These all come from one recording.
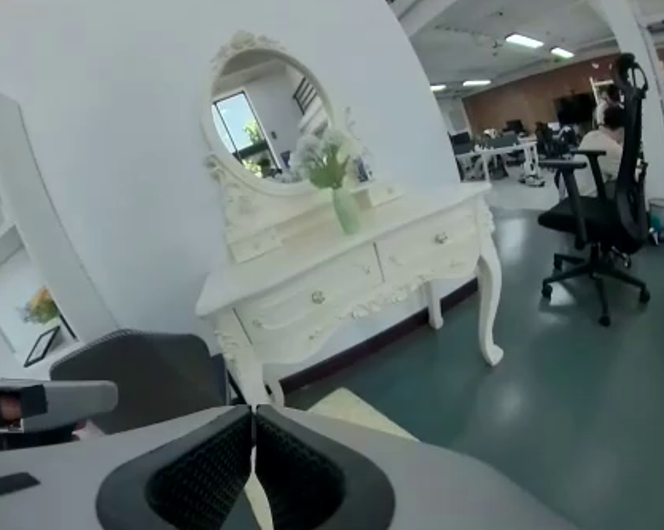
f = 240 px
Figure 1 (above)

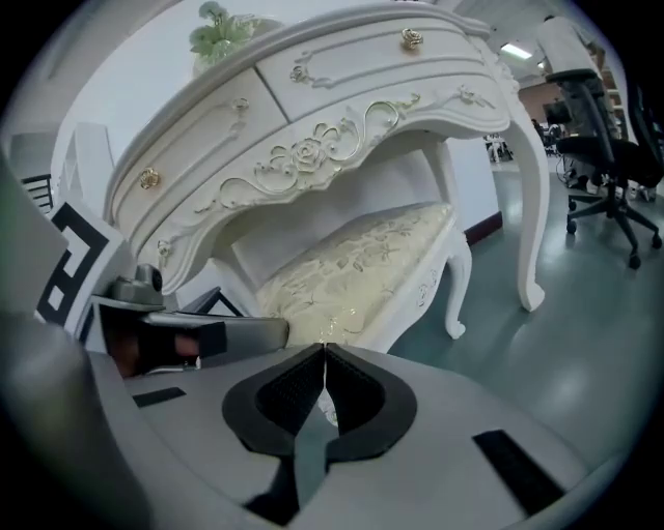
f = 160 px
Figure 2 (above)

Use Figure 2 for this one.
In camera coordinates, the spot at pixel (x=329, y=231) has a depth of 62.3 cm.
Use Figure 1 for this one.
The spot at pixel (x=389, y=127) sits 106.7 cm from the camera.
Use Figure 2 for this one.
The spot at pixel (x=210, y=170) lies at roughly 15.9 cm from the camera.
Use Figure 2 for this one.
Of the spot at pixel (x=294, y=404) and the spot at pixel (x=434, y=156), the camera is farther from the spot at pixel (x=434, y=156).
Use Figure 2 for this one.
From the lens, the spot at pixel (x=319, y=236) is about 62.8 cm away.
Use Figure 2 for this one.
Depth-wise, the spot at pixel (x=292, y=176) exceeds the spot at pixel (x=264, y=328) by 6.2 cm.
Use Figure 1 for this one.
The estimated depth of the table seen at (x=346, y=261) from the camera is 63.4 cm.
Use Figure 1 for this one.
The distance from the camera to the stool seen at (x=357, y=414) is 52.2 cm.
